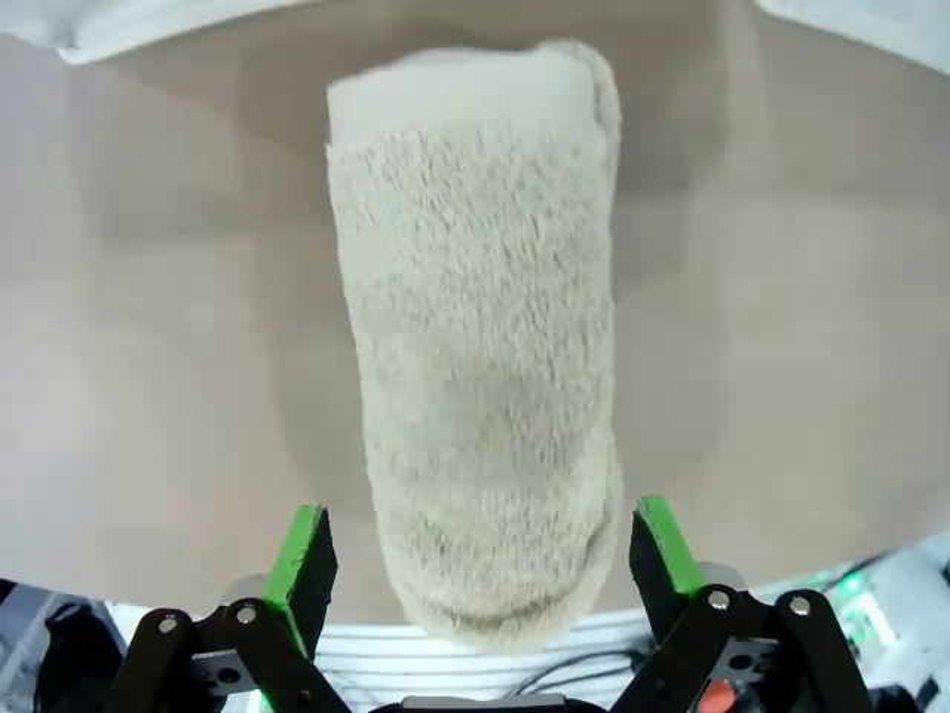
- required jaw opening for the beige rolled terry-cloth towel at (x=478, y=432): 8 cm
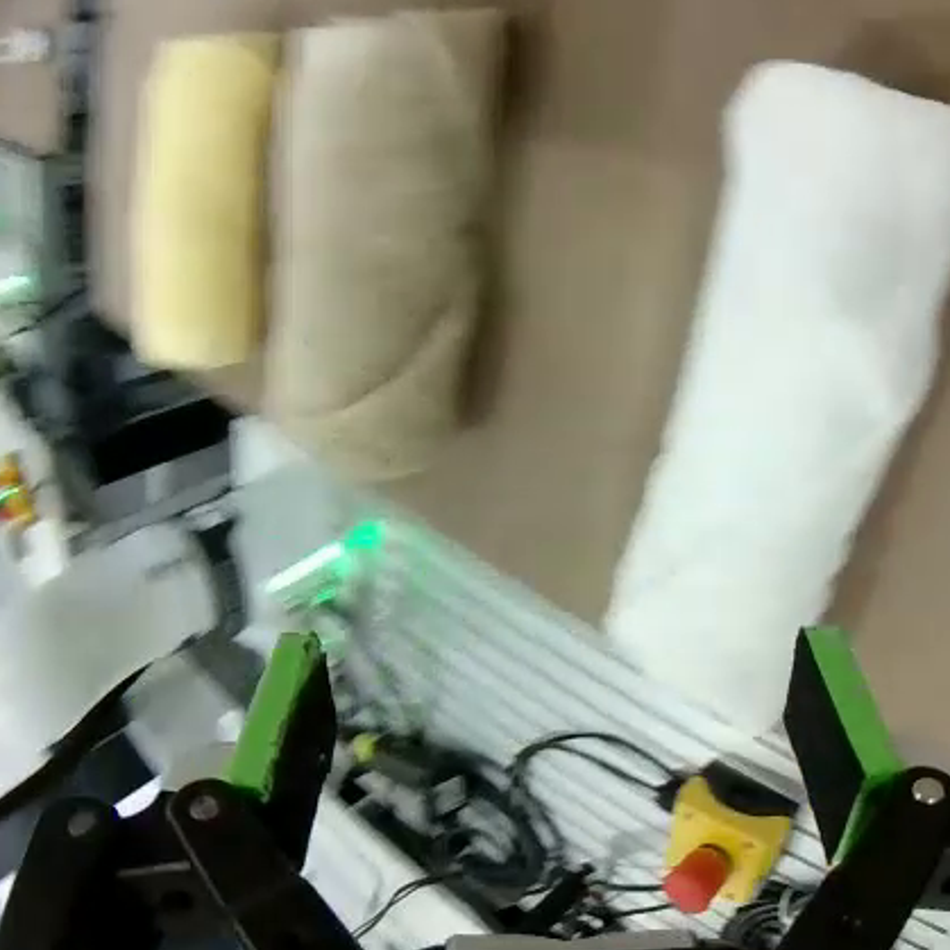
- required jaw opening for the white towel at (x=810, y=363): 7 cm
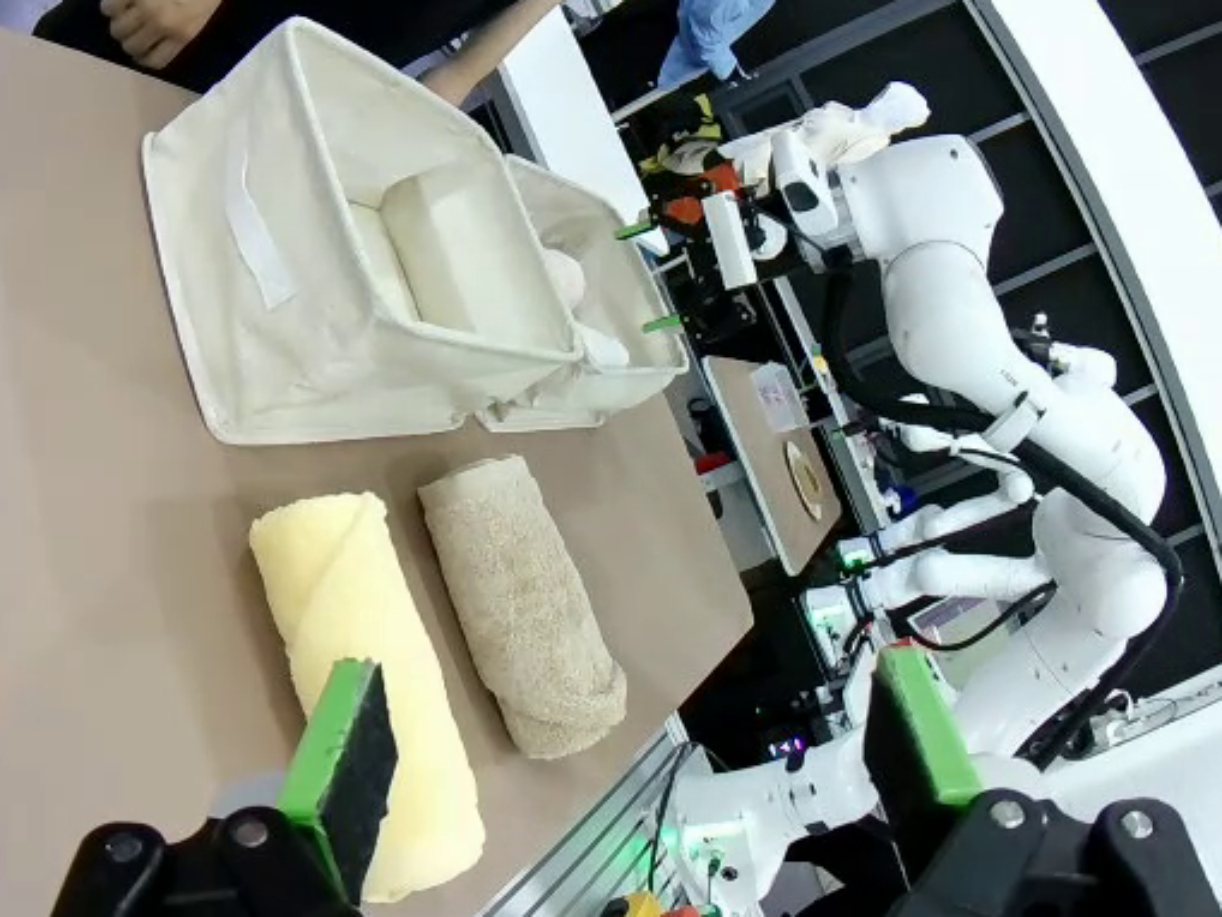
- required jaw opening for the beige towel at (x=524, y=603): 9 cm
